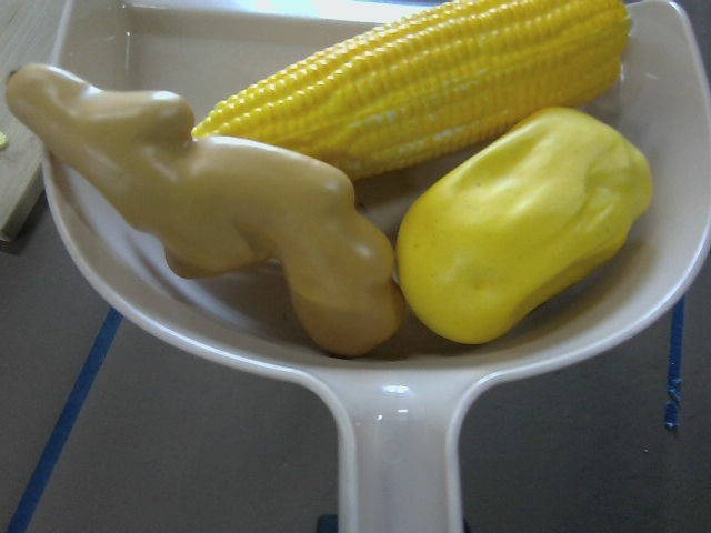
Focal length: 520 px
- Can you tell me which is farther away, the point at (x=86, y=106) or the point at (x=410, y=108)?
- The point at (x=410, y=108)
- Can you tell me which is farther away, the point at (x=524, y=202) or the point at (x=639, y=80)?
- The point at (x=639, y=80)
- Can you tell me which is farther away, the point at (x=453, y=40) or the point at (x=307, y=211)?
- The point at (x=453, y=40)
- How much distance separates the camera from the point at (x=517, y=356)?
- 14.8 cm
